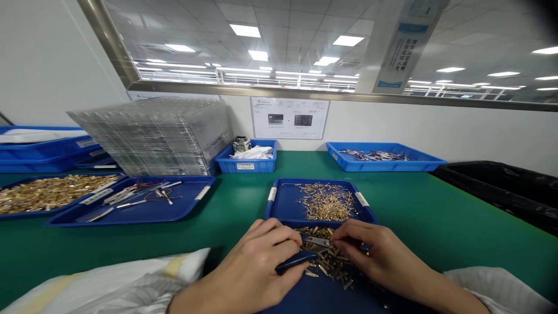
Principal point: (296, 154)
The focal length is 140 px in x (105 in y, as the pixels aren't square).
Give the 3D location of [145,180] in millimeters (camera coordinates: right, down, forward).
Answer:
(-392, 89, 359)

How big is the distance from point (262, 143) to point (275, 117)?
0.160 meters

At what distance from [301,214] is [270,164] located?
21.2 centimetres

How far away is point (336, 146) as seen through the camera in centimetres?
66.4

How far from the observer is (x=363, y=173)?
1.567 ft

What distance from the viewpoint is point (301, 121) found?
1.934ft

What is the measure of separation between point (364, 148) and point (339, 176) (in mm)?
347

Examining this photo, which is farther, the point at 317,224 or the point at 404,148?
the point at 404,148

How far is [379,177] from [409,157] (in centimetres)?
30.2

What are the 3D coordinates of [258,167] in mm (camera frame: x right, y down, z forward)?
(-114, 56, 434)

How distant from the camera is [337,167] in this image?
520mm

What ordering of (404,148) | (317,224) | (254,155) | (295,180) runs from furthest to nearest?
(404,148), (254,155), (295,180), (317,224)

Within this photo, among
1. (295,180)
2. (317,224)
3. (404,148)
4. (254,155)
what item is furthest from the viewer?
(404,148)

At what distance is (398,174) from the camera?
0.476 meters

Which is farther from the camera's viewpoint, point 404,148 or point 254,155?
point 404,148

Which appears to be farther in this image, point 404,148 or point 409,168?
point 404,148

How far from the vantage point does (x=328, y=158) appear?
61.3 centimetres

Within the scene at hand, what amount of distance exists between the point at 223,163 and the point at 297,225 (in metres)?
0.303

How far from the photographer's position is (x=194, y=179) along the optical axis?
1.237 ft

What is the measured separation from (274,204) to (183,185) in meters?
0.257

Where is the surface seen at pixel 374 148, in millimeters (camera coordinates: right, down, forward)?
(413, -46, 717)

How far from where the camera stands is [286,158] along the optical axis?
580mm

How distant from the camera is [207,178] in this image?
375 mm
